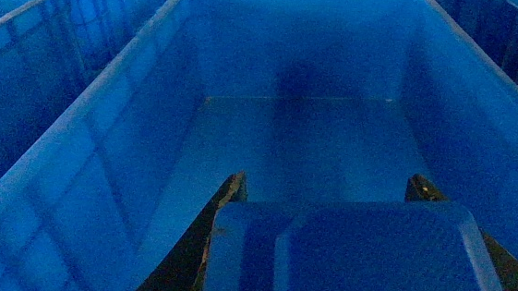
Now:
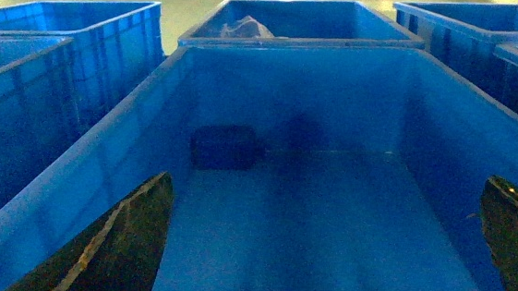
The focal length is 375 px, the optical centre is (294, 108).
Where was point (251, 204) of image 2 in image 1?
[249, 153]
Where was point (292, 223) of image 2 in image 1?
[287, 172]
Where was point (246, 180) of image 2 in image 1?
[246, 128]
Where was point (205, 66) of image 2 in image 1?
[202, 14]
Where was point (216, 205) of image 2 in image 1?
[216, 154]
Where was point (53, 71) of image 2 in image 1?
[49, 20]
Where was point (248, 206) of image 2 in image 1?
[246, 155]
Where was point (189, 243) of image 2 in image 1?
[189, 191]
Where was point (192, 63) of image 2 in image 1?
[188, 11]
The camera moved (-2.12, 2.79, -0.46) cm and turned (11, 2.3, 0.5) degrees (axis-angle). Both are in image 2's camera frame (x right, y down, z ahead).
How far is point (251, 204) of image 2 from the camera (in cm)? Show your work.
In image 1: (249, 153)
Lens distortion: small
With the camera's turn undone = (249, 153) rotated by (-11, -2.3, -0.5) degrees = (232, 230)
Shift in y = 230 − 204 = 26 px
Pixels from centre = 230 − 108 = 122 px
Depth = (focal length × move down − pixels from centre × move ahead) ÷ shift = (375 × 2.79 − 122 × (-0.46)) ÷ 26 = (1046.25 − (-56.12)) ÷ 26 = 1102.37 ÷ 26 = 42.4 cm
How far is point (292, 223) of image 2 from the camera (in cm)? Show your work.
In image 1: (287, 172)
Lens distortion: small
With the camera's turn undone = (287, 172) rotated by (-11, -2.3, -0.5) degrees = (272, 250)
Shift in y = 250 − 223 = 27 px
Pixels from centre = 250 − 108 = 142 px
Depth = (focal length × move down − pixels from centre × move ahead) ÷ shift = (375 × 2.79 − 142 × (-0.46)) ÷ 27 = (1046.25 − (-65.32)) ÷ 27 = 1111.57 ÷ 27 = 41.2 cm
